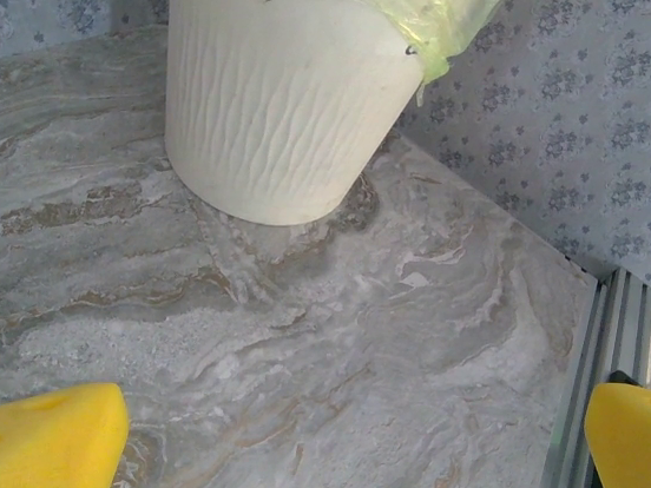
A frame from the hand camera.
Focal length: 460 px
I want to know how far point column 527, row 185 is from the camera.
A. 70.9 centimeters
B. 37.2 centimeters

A. 70.9 centimeters

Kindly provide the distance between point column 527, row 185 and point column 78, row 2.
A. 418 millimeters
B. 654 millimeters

B. 654 millimeters

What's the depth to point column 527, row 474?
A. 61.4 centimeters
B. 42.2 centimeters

B. 42.2 centimeters

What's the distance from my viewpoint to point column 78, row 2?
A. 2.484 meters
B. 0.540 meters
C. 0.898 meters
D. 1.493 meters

B. 0.540 meters

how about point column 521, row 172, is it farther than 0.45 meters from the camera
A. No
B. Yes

B. Yes

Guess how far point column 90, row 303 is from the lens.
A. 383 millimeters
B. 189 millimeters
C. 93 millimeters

A. 383 millimeters

